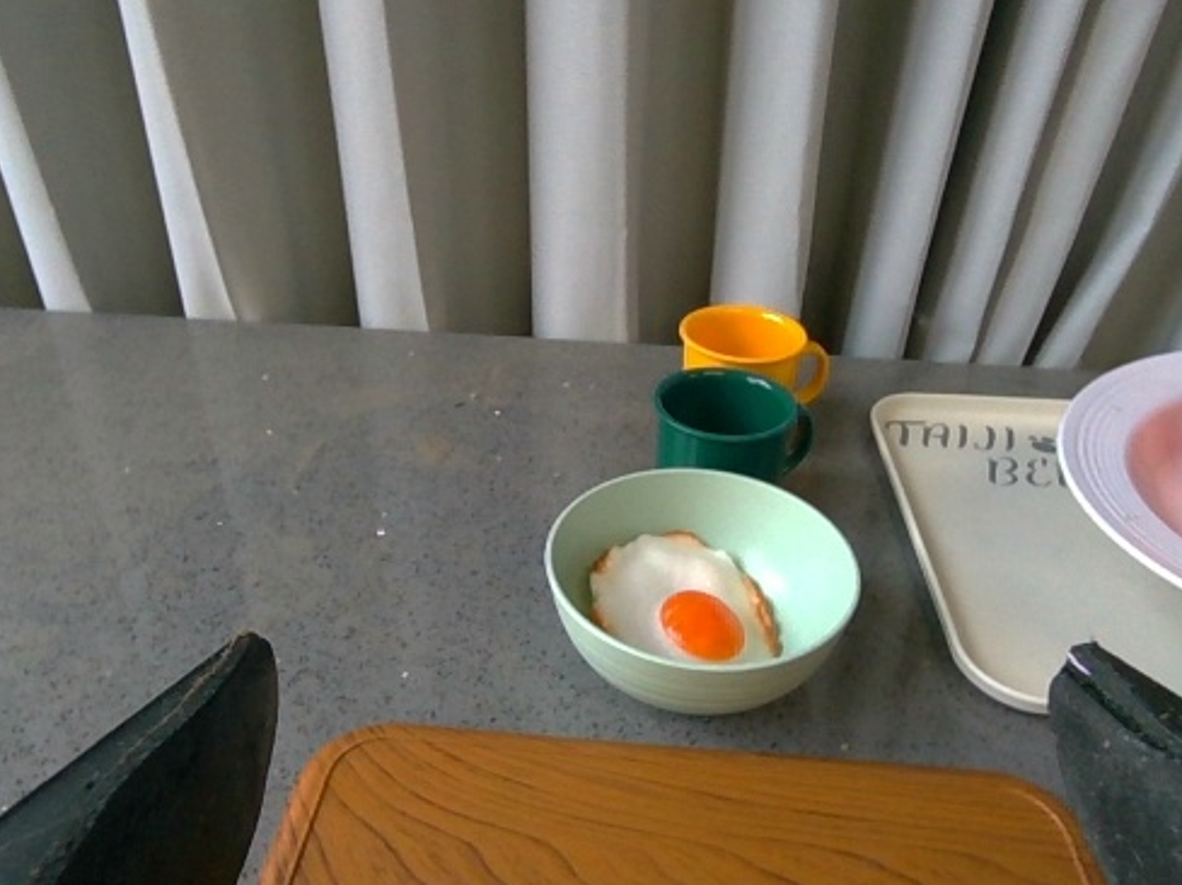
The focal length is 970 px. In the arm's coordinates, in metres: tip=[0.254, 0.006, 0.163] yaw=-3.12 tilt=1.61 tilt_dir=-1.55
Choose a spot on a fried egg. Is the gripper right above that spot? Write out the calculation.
Fried egg: pixel (670, 596)
Where the gripper would land: below the picture
Offset right in the picture: about 0.045 m
Offset up in the picture: about 0.276 m
Picture right, in the arm's axes = (cos(yaw), sin(yaw)) = (cos(-3.12), sin(-3.12)) = (-1.000, -0.022)
Picture up, in the arm's axes = (-sin(yaw), cos(yaw)) = (0.022, -1.000)
Move = offset right * picture right + offset up * picture up = 0.045 * (-1.000, -0.022) + 0.276 * (0.022, -1.000) = (-0.039, -0.277) m
New position = tip + move = (0.254, 0.006) + (-0.039, -0.277) = (0.215, -0.271) m
Distance to move = sqrt((-0.039)^2 + (-0.277)^2) = 0.280 m
Lined up (within 0.02 m)? 0.280 >= 0.02, so no
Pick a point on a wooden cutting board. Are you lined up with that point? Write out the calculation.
Wooden cutting board: pixel (465, 876)
Where the gripper would land: below the picture
Offset right in the picture: about -0.037 m
Offset up in the picture: about 0.146 m
Picture right, in the arm's axes = (cos(yaw), sin(yaw)) = (cos(-3.12), sin(-3.12)) = (-1.000, -0.022)
Picture up, in the arm's axes = (-sin(yaw), cos(yaw)) = (0.022, -1.000)
Move = offset right * picture right + offset up * picture up = -0.037 * (-1.000, -0.022) + 0.146 * (0.022, -1.000) = (0.040, -0.145) m
New position = tip + move = (0.254, 0.006) + (0.040, -0.145) = (0.294, -0.139) m
Distance to move = sqrt(0.040^2 + (-0.145)^2) = 0.150 m
Lined up (within 0.02 m)? 0.150 >= 0.02, so no
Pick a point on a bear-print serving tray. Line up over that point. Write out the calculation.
Bear-print serving tray: pixel (1030, 583)
Where the gripper would land: below the picture
Offset right in the picture: about 0.233 m
Offset up in the picture: about 0.319 m
Picture right, in the arm's axes = (cos(yaw), sin(yaw)) = (cos(-3.12), sin(-3.12)) = (-1.000, -0.022)
Picture up, in the arm's axes = (-sin(yaw), cos(yaw)) = (0.022, -1.000)
Move = offset right * picture right + offset up * picture up = 0.233 * (-1.000, -0.022) + 0.319 * (0.022, -1.000) = (-0.226, -0.324) m
New position = tip + move = (0.254, 0.006) + (-0.226, -0.324) = (0.028, -0.318) m
Distance to move = sqrt((-0.226)^2 + (-0.324)^2) = 0.395 m
Lined up to begin with (within 0.02 m)? 0.395 >= 0.02, so no
